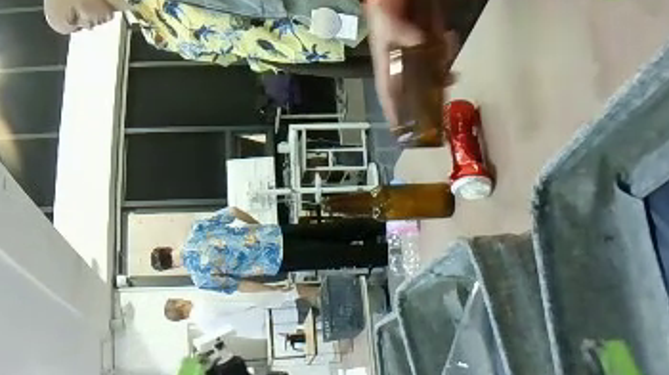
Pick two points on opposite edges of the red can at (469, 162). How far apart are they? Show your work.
Physical size ≈ 12.6 cm
Opposite edges: (464, 101), (473, 198)
Size in pixels = √((473 - 464)² + (198 - 101)²) = 97 px
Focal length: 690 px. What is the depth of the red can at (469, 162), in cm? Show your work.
Distance = focal length × physical size / size in pixels = 690 × 12.6 / 97 = 89.6 cm
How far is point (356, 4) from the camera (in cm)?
167.2
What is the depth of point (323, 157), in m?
5.842
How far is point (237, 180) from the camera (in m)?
5.606
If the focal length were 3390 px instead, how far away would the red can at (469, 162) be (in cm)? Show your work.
Distance = focal length × physical size / size in pixels = 3390 × 12.6 / 97 = 440.4 cm
